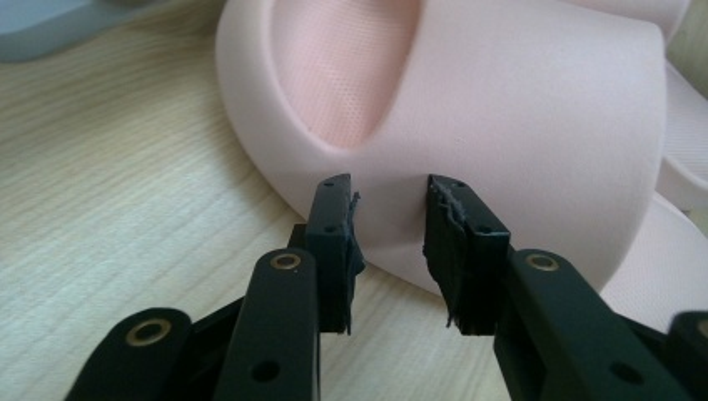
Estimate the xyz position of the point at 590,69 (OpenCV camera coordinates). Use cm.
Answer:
(5.7, -3.2, 8.7)

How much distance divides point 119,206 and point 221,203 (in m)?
0.031

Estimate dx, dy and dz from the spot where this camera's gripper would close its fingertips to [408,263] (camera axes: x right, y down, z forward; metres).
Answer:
(0.008, 0.019, 0.010)

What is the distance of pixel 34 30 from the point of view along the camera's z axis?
11.3 cm

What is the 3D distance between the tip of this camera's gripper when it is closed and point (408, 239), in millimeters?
12

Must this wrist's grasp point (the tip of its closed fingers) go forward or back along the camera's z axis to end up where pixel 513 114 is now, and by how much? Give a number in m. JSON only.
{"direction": "back", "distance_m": 0.021}

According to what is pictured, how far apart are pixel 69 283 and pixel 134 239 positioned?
20 mm

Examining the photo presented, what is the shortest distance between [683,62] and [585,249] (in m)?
0.325

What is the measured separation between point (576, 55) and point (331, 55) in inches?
2.61

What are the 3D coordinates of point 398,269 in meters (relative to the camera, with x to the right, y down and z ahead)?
(0.016, 0.025, 0.133)

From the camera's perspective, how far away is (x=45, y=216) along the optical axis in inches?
4.20

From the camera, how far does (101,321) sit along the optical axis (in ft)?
0.339

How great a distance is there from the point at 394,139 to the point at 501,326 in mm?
52

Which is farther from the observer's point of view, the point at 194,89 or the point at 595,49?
the point at 194,89

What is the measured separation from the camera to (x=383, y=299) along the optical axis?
0.451 feet

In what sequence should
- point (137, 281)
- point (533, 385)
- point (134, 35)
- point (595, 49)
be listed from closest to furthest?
point (533, 385), point (595, 49), point (137, 281), point (134, 35)

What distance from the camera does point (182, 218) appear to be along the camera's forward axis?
4.74 inches

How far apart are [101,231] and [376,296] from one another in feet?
0.309

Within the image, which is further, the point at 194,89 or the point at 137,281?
the point at 194,89

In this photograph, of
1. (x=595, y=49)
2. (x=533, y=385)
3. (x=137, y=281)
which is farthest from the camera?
(x=137, y=281)

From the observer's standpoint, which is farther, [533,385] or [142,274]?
[142,274]

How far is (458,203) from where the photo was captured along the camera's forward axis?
0.086 metres

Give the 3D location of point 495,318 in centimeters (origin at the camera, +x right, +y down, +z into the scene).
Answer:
(3.1, 2.6, 7.9)

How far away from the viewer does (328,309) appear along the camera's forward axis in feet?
0.260

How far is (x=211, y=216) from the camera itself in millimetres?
124

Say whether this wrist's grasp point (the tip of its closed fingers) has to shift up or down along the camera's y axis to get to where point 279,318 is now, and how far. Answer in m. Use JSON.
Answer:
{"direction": "down", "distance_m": 0.017}

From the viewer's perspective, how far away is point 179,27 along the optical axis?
142 mm
